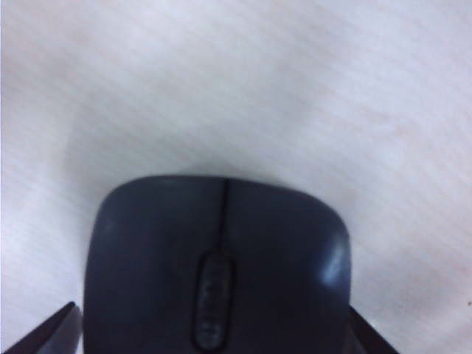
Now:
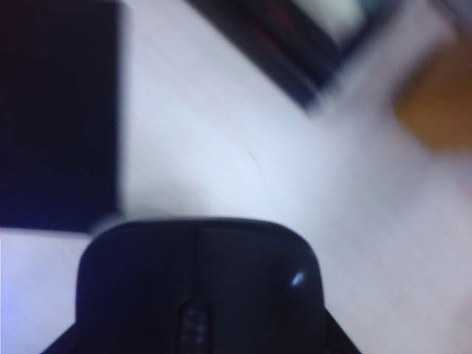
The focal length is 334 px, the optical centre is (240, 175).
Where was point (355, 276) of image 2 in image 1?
out of view
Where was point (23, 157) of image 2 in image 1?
out of view
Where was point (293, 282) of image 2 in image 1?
moved
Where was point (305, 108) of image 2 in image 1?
out of view
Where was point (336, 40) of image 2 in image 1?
out of view
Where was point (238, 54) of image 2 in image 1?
out of view
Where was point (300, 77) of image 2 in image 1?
out of view
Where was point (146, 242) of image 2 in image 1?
on the gripper
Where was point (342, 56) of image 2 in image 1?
out of view
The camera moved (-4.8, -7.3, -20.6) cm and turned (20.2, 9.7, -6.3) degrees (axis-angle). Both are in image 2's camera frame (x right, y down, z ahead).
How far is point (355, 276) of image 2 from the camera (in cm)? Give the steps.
Same point in image 1: out of view, so can't triangulate
Depth: about 29.1 cm
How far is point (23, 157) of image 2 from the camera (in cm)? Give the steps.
Same point in image 1: out of view, so can't triangulate
Depth: about 26.1 cm
